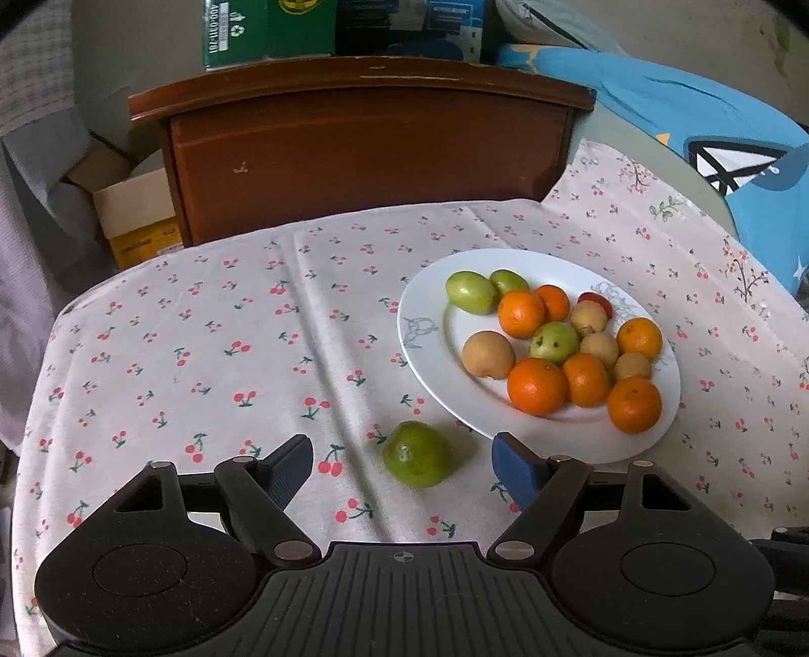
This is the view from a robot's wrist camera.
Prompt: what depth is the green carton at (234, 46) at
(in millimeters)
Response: 210 mm

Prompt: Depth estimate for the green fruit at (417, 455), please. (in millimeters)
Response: 161 mm

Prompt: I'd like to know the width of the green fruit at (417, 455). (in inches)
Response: 1.2 in

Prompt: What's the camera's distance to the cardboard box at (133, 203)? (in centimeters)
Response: 36.1 cm

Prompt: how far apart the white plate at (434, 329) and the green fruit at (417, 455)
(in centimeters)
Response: 9.7 cm

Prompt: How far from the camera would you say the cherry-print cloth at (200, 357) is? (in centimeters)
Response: 22.3 cm

